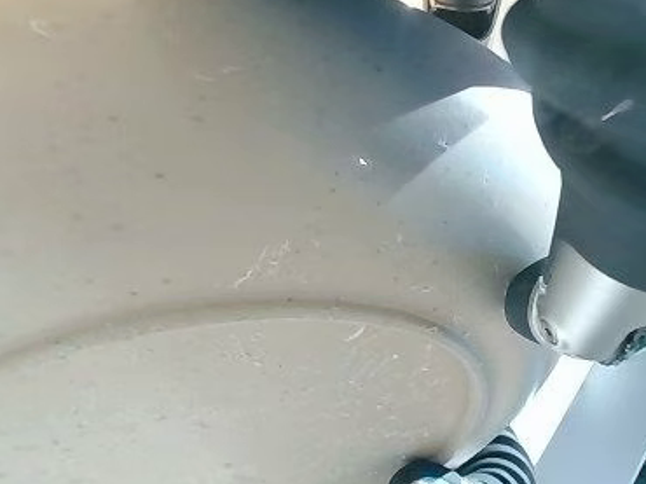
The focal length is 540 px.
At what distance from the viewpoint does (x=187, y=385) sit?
0.108m

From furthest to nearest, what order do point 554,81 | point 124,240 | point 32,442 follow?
point 32,442, point 124,240, point 554,81

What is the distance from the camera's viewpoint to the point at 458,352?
0.388ft

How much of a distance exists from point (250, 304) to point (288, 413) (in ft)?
0.149

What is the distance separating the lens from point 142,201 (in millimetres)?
77

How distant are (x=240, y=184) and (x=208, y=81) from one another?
0.047 feet

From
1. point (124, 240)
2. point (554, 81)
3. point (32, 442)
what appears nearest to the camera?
point (554, 81)

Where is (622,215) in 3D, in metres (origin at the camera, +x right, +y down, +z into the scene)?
(0.036, -0.003, 0.062)

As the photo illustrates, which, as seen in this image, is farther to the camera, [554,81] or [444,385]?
[444,385]

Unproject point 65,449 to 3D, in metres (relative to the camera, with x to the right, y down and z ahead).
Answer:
(-0.051, 0.042, 0.117)

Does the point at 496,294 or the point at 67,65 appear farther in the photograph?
the point at 496,294

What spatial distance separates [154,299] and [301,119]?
35 mm

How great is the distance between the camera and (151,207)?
0.256 ft

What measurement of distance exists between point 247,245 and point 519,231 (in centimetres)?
5.0

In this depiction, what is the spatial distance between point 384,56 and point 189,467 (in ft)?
0.352

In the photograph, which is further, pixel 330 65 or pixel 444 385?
pixel 444 385

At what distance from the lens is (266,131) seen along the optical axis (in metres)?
0.078

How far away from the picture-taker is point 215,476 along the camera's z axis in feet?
0.481

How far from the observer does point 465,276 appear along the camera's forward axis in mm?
102

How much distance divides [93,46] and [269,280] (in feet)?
0.133

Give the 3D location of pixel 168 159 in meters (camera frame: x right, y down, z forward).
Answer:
(-0.020, -0.011, 0.076)

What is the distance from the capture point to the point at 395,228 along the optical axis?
9.1 cm

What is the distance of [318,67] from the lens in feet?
0.261
